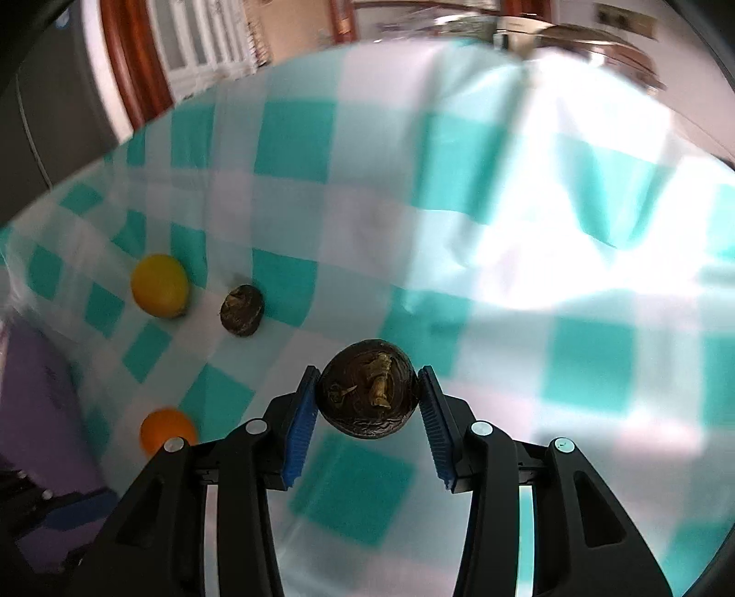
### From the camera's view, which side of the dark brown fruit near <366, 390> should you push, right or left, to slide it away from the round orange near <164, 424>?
Left

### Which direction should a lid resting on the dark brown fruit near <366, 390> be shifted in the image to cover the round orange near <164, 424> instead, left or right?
Left

